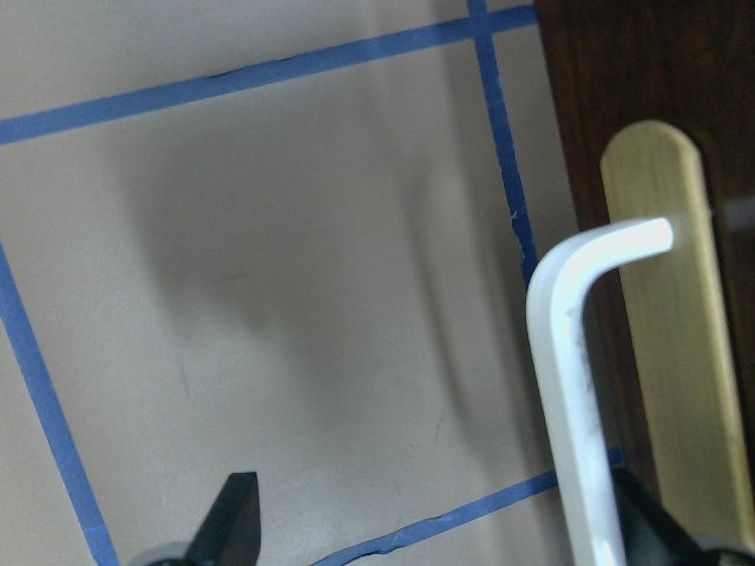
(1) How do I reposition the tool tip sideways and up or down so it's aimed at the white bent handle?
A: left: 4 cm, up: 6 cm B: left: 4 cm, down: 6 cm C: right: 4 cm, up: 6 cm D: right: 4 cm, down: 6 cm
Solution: C: right: 4 cm, up: 6 cm
